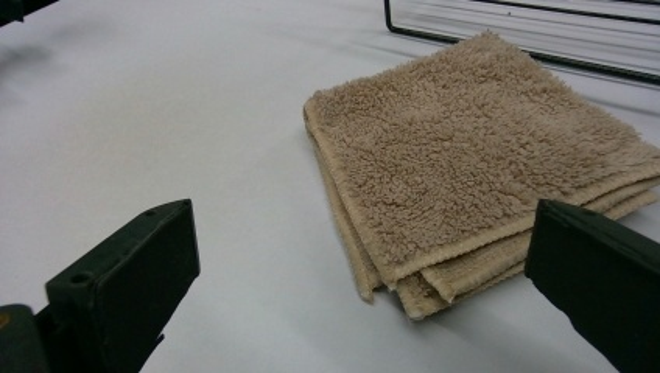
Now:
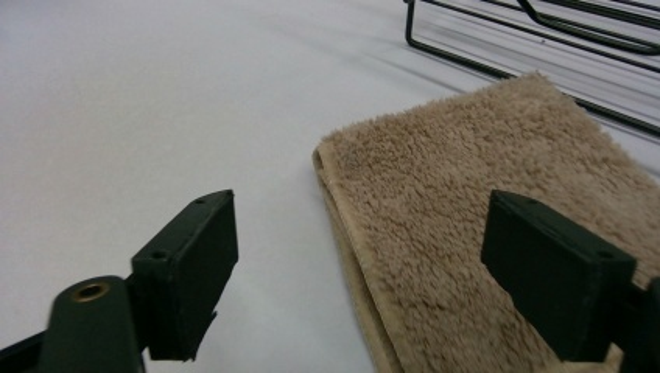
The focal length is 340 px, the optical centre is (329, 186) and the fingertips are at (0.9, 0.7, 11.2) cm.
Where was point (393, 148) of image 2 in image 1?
[365, 100]
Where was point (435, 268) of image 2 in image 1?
[394, 178]
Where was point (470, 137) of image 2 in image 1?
[431, 87]
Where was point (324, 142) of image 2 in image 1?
[309, 100]
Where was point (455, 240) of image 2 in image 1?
[411, 158]
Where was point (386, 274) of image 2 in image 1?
[354, 184]
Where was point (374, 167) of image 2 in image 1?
[349, 115]
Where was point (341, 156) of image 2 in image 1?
[321, 108]
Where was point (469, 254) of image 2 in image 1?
[422, 167]
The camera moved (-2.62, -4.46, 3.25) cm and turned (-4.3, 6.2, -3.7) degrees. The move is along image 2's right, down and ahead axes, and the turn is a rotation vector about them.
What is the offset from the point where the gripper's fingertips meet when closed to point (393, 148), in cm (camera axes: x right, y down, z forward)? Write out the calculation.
Same point in image 1: (365, 100)
Lens distortion: small
With the camera's turn undone = (365, 100) rotated by (4.3, -6.2, 3.7) degrees = (335, 74)
Parallax in y = 74 − 148 = -74 px
Pixels from centre = 74 − 186 = -112 px
Depth = (focal length × move down − pixels from centre × move ahead) / parallax = (340 × (-4.46) − (-112) × 3.25) / (-74) = (-1516.4 − (-364)) / (-74) = -1152.4 / (-74) = 15.6 cm
Right of the camera = (x − centre x) × depth / focal length = (393 − 329) × 15.6 / 340 = 2.9 cm
Down from the camera = (y − centre y) × depth / focal length = (148 − 186) × 15.6 / 340 = -1.7 cm
Offset = (right, down, depth) − fingertips = (2.9, -1.7, 15.6) − (0.9, 0.7, 11.2) = (2.0, -2.4, 4.4) cm
Would closing now pinch that exact spot? no
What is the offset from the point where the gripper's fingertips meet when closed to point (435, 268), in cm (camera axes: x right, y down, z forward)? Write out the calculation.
Same point in image 1: (394, 178)
Lens distortion: small
With the camera's turn undone = (394, 178) rotated by (4.3, -6.2, 3.7) degrees = (358, 156)
Parallax in y = 156 − 268 = -112 px
Pixels from centre = 156 − 186 = -30 px
Depth = (focal length × move down − pixels from centre × move ahead) / parallax = (340 × (-4.46) − (-30) × 3.25) / (-112) = (-1516.4 − (-97.5)) / (-112) = -1418.9 / (-112) = 12.7 cm
Right of the camera = (x − centre x) × depth / focal length = (435 − 329) × 12.7 / 340 = 4.0 cm
Down from the camera = (y − centre y) × depth / focal length = (268 − 186) × 12.7 / 340 = 3.1 cm
Offset = (right, down, depth) − fingertips = (4.0, 3.1, 12.7) − (0.9, 0.7, 11.2) = (3.1, 2.4, 1.5) cm
Would closing now pinch that exact spot? no
